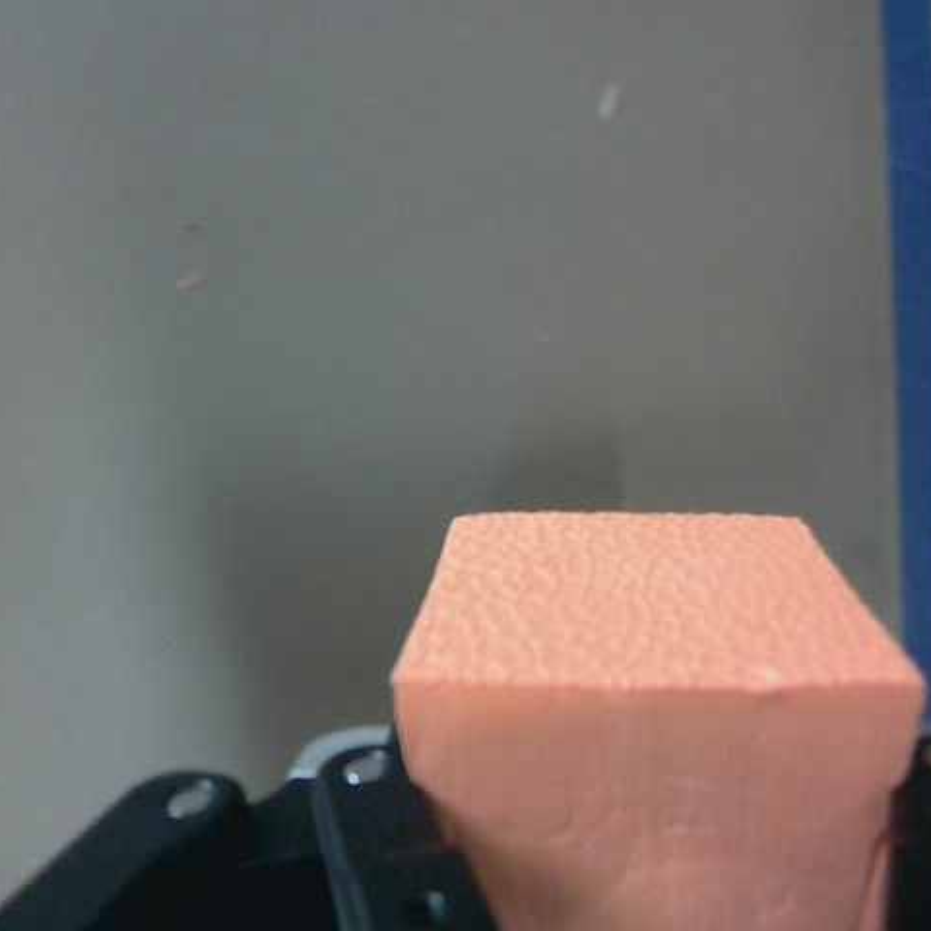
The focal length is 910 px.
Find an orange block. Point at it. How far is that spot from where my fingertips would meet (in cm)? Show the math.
Where the fingertips would meet: pixel (629, 682), depth ≈ 15.9 cm
Orange block: pixel (658, 712), depth ≈ 9.8 cm
Forward = object depth − fingertip depth = 9.8 − 15.9 = -6.1 cm
Right of the fingertips ≈ -0.1 cm
Down from the fingertips ≈ -1.2 cm
Total distance = √(forward² + right² + down²) = √((-6.1)² + (-0.1)² + (-1.2)²) = 6.2 cm
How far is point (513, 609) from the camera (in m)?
0.116
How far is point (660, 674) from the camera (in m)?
0.100
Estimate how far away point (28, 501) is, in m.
0.173
